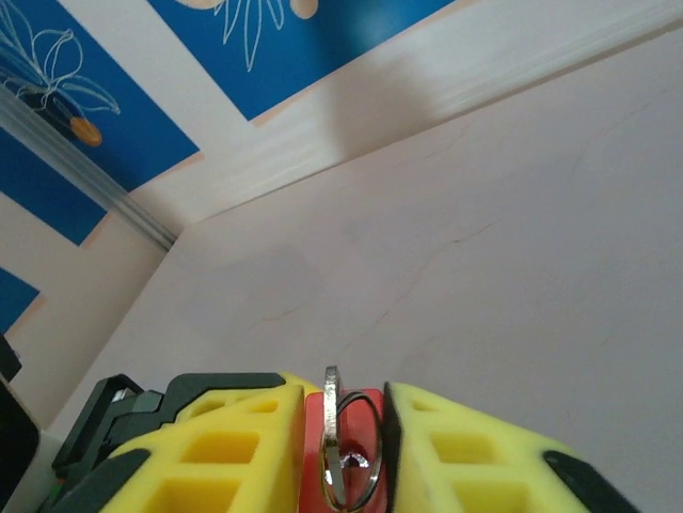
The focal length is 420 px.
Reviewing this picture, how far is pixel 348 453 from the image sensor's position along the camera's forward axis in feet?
0.309

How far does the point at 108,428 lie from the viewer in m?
0.141

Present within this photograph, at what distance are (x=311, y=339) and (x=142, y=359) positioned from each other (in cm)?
33.7

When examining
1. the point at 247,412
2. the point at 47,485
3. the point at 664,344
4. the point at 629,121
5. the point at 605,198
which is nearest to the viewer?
the point at 247,412

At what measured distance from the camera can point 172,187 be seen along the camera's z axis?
83.0 cm

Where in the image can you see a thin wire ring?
(371, 449)

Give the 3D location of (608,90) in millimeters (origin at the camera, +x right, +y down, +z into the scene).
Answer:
(269, -166, 415)

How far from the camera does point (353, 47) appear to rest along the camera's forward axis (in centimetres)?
53.3

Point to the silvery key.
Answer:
[332,428]

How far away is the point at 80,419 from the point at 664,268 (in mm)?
333

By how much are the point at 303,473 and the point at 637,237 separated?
30.7 centimetres

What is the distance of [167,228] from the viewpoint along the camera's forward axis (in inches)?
36.88

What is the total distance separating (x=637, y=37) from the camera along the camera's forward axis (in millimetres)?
443

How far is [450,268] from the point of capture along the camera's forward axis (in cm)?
38.3

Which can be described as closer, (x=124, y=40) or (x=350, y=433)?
(x=350, y=433)

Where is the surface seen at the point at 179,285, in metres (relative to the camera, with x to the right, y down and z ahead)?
(-0.277, 0.051, 0.726)

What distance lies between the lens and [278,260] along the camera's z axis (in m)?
0.582

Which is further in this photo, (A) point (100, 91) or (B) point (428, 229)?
(A) point (100, 91)

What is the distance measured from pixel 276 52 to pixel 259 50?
0.025 meters
